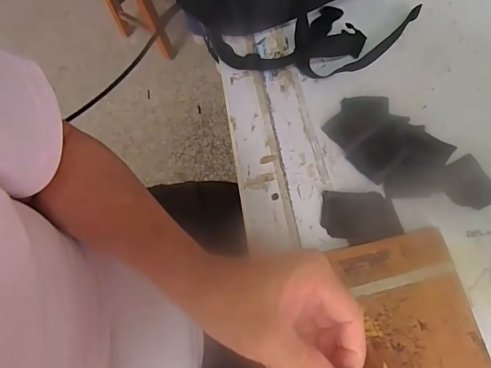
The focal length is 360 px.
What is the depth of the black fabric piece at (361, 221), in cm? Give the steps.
Endpoints: (319, 222), (401, 225)
Physical span ≈ 8.2 cm
Span in pixels = √((401 - 319)² + (225 - 222)²) = 82 px
Distance from the camera = focal length × physical span / span in pixels = 360 × 8.2 / 82 = 36.0 cm
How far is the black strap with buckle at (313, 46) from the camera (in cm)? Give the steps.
Endpoints: (210, 52), (421, 8)
Physical span ≈ 27.8 cm
Span in pixels = √((421 - 210)² + (52 - 8)²) = 216 px
Distance from the camera = focal length × physical span / span in pixels = 360 × 27.8 / 216 = 46.3 cm
